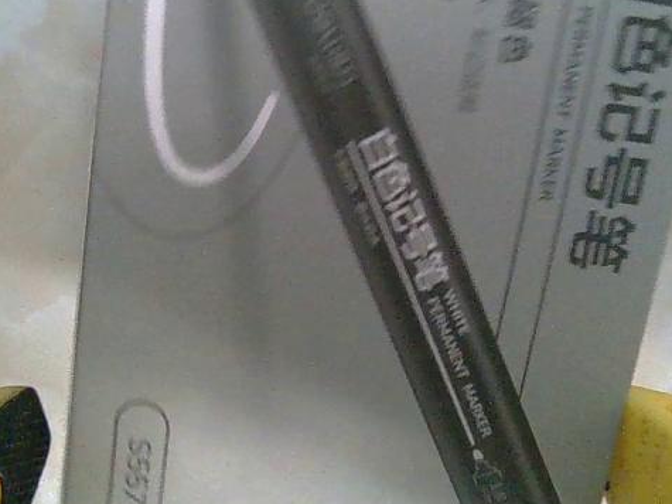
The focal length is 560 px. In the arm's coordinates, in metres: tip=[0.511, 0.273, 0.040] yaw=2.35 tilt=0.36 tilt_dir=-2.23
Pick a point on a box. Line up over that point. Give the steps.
Box: at (286, 283)
Where the gripper would land: (318, 414)
Gap right in the image ≈ -0.004 m
Gap up in the image ≈ 0.025 m
Image right, in the arm's axes = (cos(yaw), sin(yaw)) = (cos(2.35), sin(2.35)) = (-0.703, 0.711)
Image up, in the arm's axes = (-sin(yaw), cos(yaw)) = (-0.711, -0.703)
Move = gap right * image right + gap up * image up = -0.004 * (-0.703, 0.711) + 0.025 * (-0.711, -0.703) = (-0.015, -0.020) m
Target = tip + move = (0.511, 0.273) + (-0.015, -0.020) = (0.496, 0.253) m
Length of the move = sqrt((-0.015)^2 + (-0.020)^2) = 0.025 m
Already lined up (within 0.02 m)? 0.025 >= 0.02, so no
